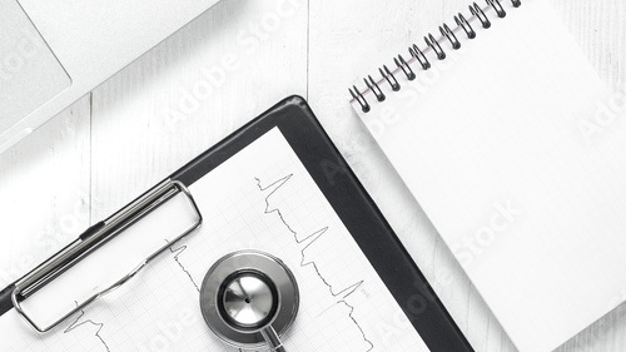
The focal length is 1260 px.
[INFO] the spiral notepad camera depth: 61 cm
[INFO] the stethoscope depth (from camera): 60 cm
[INFO] the stethoscope seen at [239, 321] → the spiral notepad seen at [526, 165] length: 16 cm
[INFO] the spot at [64, 298] depth estimate: 61 cm
[INFO] the spot at [412, 169] z distance from camera: 61 cm
